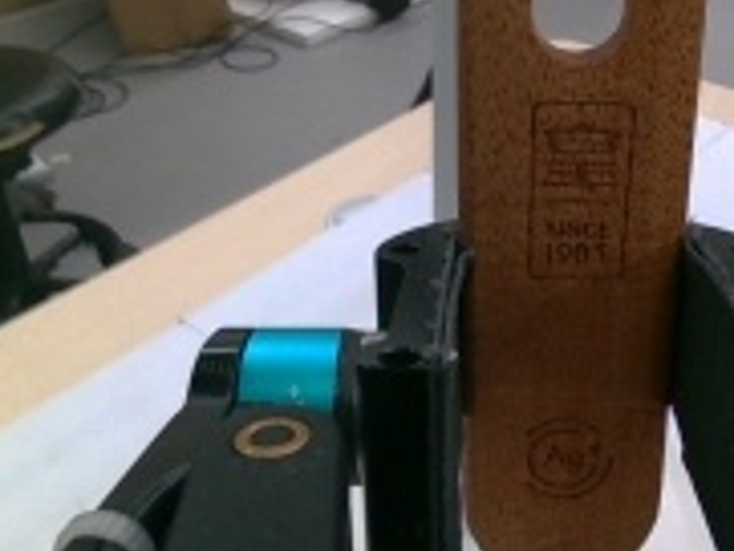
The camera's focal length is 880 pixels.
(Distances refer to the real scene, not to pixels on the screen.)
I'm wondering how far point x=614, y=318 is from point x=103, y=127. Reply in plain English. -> Point x=614, y=318 lies at a distance from point x=103, y=127 of about 2.04 metres.
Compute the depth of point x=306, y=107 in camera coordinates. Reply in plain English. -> The depth at point x=306, y=107 is 2.06 metres.
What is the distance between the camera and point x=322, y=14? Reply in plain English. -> From the viewpoint of this photo, point x=322, y=14 is 2.47 metres away.
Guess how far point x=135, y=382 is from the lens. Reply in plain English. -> The camera is separated from point x=135, y=382 by 0.44 metres.
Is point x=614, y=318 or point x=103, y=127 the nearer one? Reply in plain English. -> From the camera's viewpoint, the closer of point x=614, y=318 and point x=103, y=127 is point x=614, y=318.
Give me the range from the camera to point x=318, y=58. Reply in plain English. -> From where the picture was taken, point x=318, y=58 is about 2.29 metres away.
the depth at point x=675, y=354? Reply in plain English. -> As far as I can tell, point x=675, y=354 is 0.10 metres from the camera.
